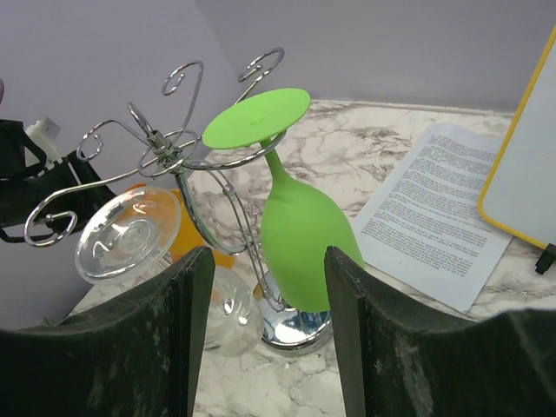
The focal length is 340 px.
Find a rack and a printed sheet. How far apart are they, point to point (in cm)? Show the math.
Rack: pixel (174, 148), depth ≈ 28.6 cm
Printed sheet: pixel (434, 217), depth ≈ 50.8 cm
Difference in the image plane ≈ 32.7 cm
Depth difference = 50.8 - 28.6 = 22.2 cm
Straight-line distance = sqrt(difference in the image plane^2 + depth difference^2) = sqrt(32.7^2 + 22.2^2) = 39.5 cm
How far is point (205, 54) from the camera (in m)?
0.849
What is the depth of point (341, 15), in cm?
62.0
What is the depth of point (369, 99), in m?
0.744
